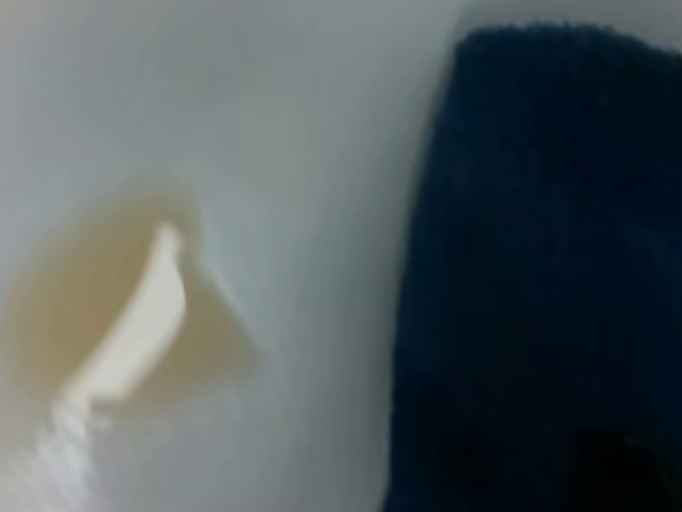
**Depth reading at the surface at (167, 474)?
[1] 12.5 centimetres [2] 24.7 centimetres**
[1]

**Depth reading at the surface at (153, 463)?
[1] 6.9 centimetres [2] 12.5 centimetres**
[2]

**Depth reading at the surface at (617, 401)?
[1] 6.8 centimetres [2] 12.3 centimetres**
[2]

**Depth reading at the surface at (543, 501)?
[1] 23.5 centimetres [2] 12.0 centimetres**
[2]

